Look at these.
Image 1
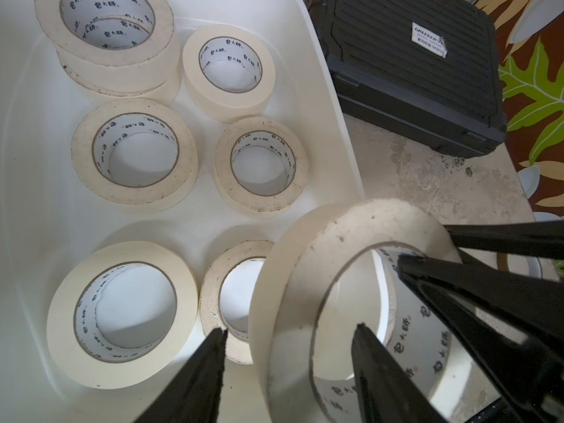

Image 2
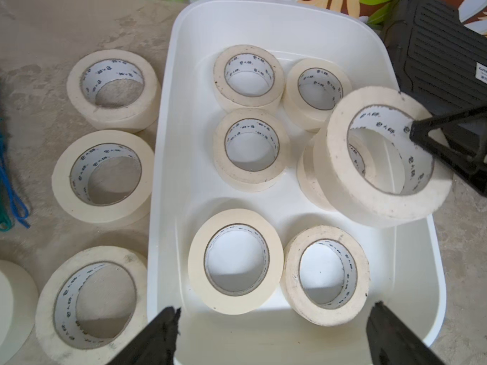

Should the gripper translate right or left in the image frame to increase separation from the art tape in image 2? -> right
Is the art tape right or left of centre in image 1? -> left
